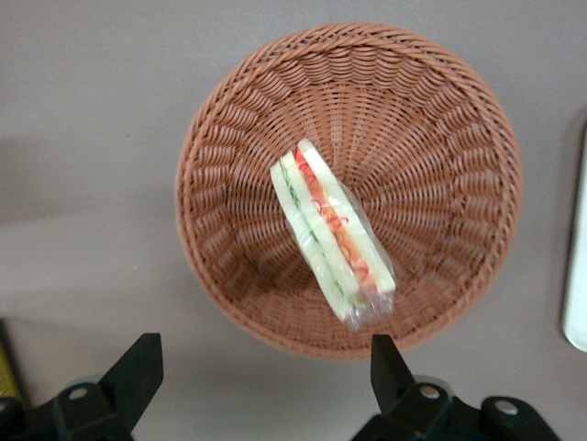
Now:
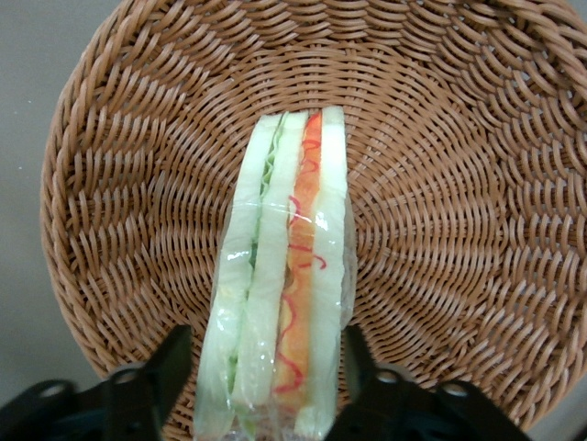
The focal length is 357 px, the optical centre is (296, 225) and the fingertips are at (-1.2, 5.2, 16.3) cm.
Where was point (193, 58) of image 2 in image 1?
[236, 127]
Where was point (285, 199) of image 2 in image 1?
[311, 203]
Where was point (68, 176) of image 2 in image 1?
[190, 211]
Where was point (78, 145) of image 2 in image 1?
[191, 192]
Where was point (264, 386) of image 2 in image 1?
[354, 284]
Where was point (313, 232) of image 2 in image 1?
[333, 209]
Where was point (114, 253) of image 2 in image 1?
[222, 250]
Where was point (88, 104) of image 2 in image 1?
[192, 170]
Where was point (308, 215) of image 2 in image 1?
[325, 202]
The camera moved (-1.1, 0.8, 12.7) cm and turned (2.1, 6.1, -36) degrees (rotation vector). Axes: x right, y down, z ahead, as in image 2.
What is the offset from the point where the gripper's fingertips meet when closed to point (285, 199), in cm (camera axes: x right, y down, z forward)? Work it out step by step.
Match in image 1: (311, 203)
Lens distortion: small, but there's too little parallax to triangulate reliably
Depth by eye ~ 15.3 cm
Right of the camera = (x - centre x) * depth / focal length = (285 - 296) * 15.3 / 357 = -0.5 cm
Down from the camera = (y - centre y) * depth / focal length = (199 - 225) * 15.3 / 357 = -1.1 cm
From the fingertips = (right, down, depth) - fingertips = (-0.5, -1.1, 15.3) - (-1.2, 5.2, 16.3) = (0.7, -6.3, -1.0) cm
Would the fingertips close on that exact spot? no
